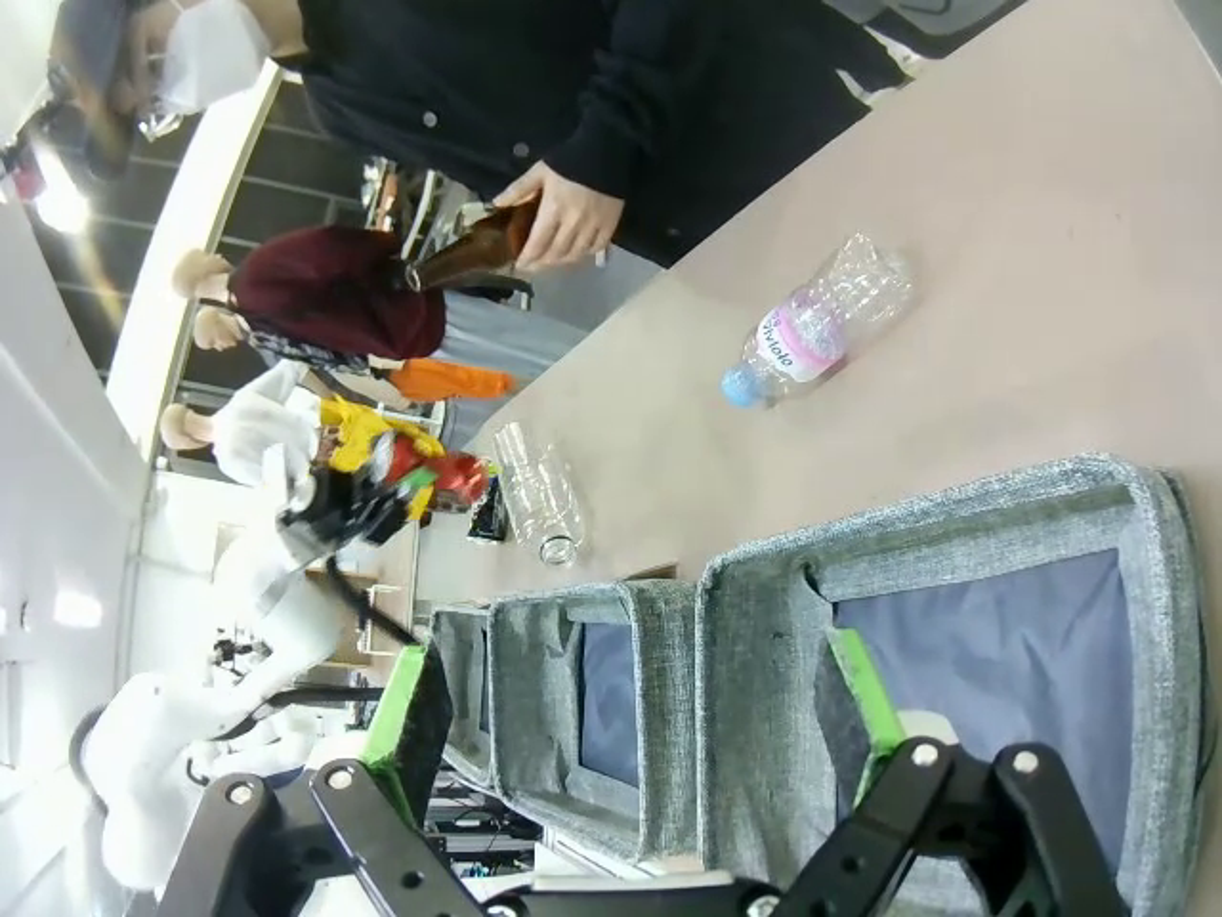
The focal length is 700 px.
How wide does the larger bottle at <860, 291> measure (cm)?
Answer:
5.6 centimetres.
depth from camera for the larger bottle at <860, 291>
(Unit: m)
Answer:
0.417 metres.
